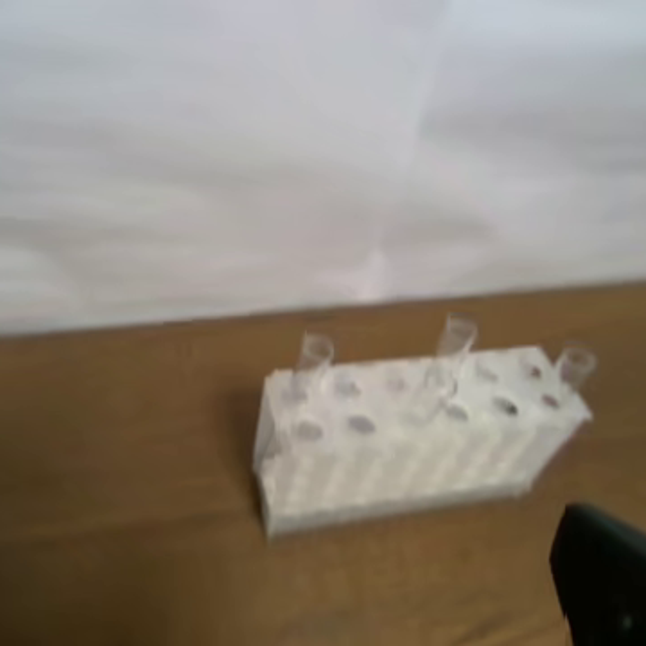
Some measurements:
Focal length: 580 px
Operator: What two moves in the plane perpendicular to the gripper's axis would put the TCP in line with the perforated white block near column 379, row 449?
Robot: 2.2 inches to the right, then 4.8 inches down.
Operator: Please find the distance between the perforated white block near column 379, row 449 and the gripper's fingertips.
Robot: 8.8 inches.
